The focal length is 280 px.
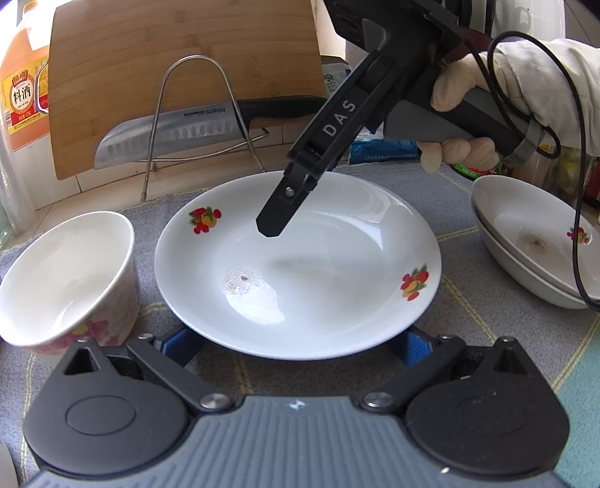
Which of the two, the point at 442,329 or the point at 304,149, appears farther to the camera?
the point at 442,329

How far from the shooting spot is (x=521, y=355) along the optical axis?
0.220ft

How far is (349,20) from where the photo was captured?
14.0 cm

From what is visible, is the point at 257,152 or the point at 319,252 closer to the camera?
the point at 319,252

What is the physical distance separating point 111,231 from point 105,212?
0.047 ft

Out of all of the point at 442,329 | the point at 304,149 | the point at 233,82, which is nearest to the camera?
the point at 304,149

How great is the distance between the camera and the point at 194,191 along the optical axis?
0.286m

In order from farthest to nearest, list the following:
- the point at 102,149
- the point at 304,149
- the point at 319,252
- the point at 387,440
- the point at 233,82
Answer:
the point at 233,82
the point at 102,149
the point at 319,252
the point at 304,149
the point at 387,440

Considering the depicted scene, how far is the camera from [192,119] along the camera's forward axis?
10.53 inches

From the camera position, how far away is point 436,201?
0.271 m

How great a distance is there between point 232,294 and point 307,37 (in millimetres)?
338

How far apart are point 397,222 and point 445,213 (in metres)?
0.108

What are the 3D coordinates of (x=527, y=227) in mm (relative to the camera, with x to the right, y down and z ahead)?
(252, -26, 228)

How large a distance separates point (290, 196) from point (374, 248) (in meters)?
0.072

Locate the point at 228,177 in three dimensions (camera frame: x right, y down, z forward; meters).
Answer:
(-0.079, -0.086, 0.313)

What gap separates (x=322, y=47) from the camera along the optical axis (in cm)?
39.9

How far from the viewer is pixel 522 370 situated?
0.198 feet

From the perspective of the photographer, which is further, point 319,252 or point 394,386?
point 319,252

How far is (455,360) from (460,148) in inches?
5.65

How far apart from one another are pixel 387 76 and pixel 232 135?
0.725 ft

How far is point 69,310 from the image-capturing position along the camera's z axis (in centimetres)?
14.6

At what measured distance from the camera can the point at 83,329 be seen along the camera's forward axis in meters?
0.095

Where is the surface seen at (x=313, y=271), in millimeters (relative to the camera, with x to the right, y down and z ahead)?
(11, 13, 180)
